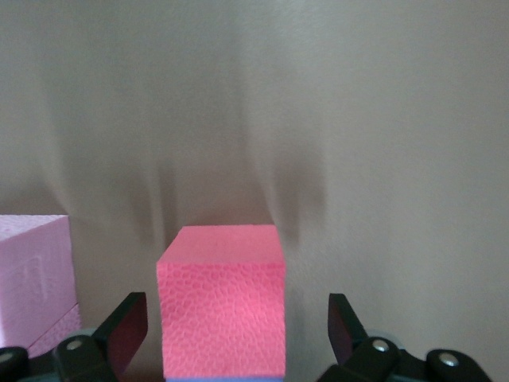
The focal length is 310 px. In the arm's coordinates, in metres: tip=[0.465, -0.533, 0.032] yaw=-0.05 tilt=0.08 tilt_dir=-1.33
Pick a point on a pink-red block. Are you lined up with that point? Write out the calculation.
Pink-red block: at (223, 307)
Where the gripper would land: (237, 310)
Error right in the picture ≈ -0.006 m
Error up in the picture ≈ 0.015 m
Picture right, in the arm's axes = (cos(yaw), sin(yaw)) = (cos(-0.05), sin(-0.05)) = (0.999, -0.050)
Picture up, in the arm's axes = (-sin(yaw), cos(yaw)) = (0.050, 0.999)
Move = error right * picture right + error up * picture up = -0.006 * (0.999, -0.050) + 0.015 * (0.050, 0.999) = (-0.005, 0.015) m
Goal = tip + move = (0.465, -0.533) + (-0.005, 0.015) = (0.460, -0.518) m
Distance to move = sqrt((-0.005)^2 + 0.015^2) = 0.016 m
Lined up (within 0.02 m)? 0.016 < 0.02, so yes
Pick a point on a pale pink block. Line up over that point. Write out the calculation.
Pale pink block: at (30, 278)
Where the gripper would land: (237, 310)
Error right in the picture ≈ -0.112 m
Error up in the picture ≈ 0.017 m
Picture right, in the arm's axes = (cos(yaw), sin(yaw)) = (cos(-0.05), sin(-0.05)) = (0.999, -0.050)
Picture up, in the arm's axes = (-sin(yaw), cos(yaw)) = (0.050, 0.999)
Move = error right * picture right + error up * picture up = -0.112 * (0.999, -0.050) + 0.017 * (0.050, 0.999) = (-0.111, 0.023) m
Goal = tip + move = (0.465, -0.533) + (-0.111, 0.023) = (0.354, -0.510) m
Distance to move = sqrt((-0.111)^2 + 0.023^2) = 0.113 m
Lined up before moving (within 0.02 m)? 0.113 >= 0.02, so no
